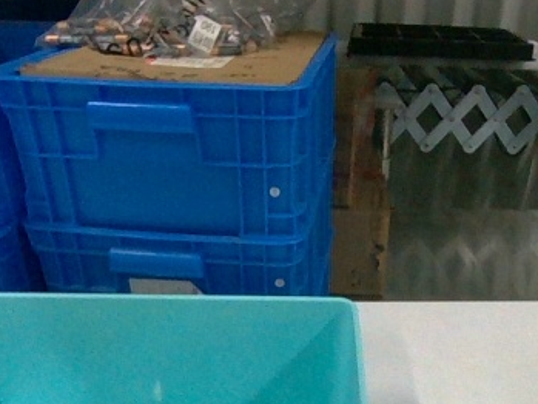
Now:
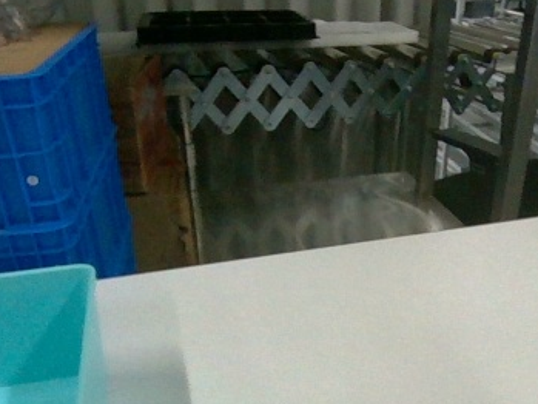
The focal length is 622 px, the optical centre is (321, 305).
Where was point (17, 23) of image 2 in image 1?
[269, 31]
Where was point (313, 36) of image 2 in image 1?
[529, 58]
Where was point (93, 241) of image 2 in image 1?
[309, 255]
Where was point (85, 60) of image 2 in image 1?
[326, 72]
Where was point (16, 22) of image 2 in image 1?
[268, 29]
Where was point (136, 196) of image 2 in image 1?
[340, 209]
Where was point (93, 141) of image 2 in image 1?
[321, 153]
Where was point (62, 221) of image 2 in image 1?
[294, 236]
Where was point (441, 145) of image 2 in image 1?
out of view
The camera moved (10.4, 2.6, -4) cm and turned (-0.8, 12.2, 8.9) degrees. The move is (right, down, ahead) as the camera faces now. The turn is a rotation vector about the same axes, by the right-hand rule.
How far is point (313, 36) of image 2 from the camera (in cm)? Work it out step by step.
Same point in image 1: (529, 58)
Lens distortion: small
With the camera's turn undone = (529, 58) rotated by (0.8, -12.2, -8.9) degrees = (352, 40)
Shift in x = 352 - 313 = 39 px
Pixels from centre = 352 - 321 = 31 px
Depth = (focal length * move right - pixels from centre * move ahead) / shift = (622 * 10.4 - 31 * (-4)) / 39 = (6468.8 - (-124)) / 39 = 6592.8 / 39 = 169.0 cm
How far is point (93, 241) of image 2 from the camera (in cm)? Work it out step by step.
Same point in image 1: (309, 255)
Lens distortion: small
With the camera's turn undone = (309, 255) rotated by (0.8, -12.2, -8.9) degrees = (166, 258)
Shift in x = 166 - 93 = 73 px
Pixels from centre = 166 - 321 = -155 px
Depth = (focal length * move right - pixels from centre * move ahead) / shift = (622 * 10.4 - (-155) * (-4)) / 73 = (6468.8 - 620) / 73 = 5848.8 / 73 = 80.1 cm
